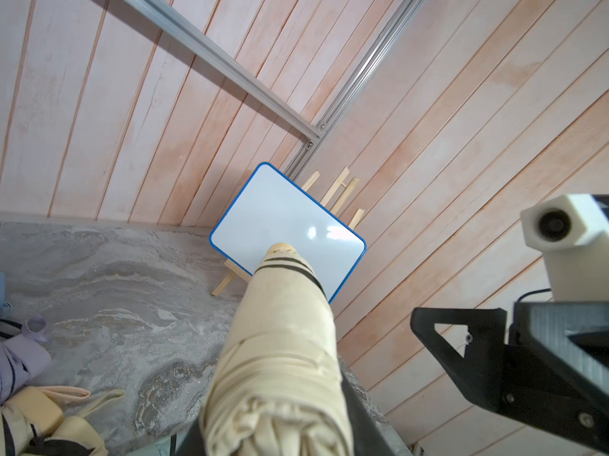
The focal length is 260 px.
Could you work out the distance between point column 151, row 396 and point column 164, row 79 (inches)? Close to 18.5 inches.
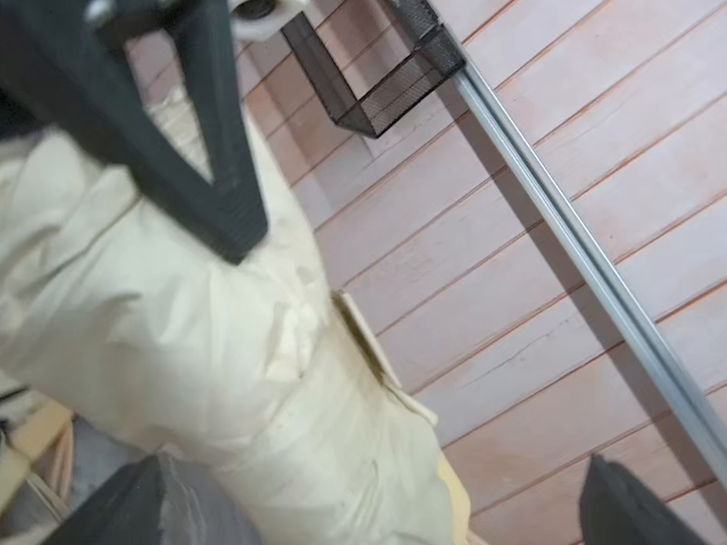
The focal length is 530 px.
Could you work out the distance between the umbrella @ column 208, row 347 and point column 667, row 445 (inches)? Close to 22.1 inches.
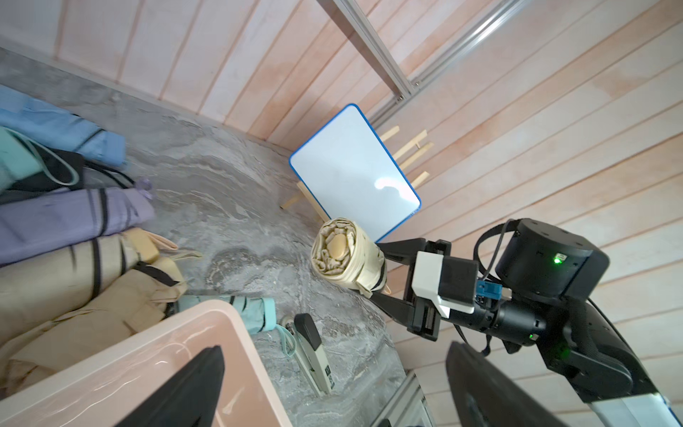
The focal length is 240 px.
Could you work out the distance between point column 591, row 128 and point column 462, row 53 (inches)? Close to 13.9 inches.
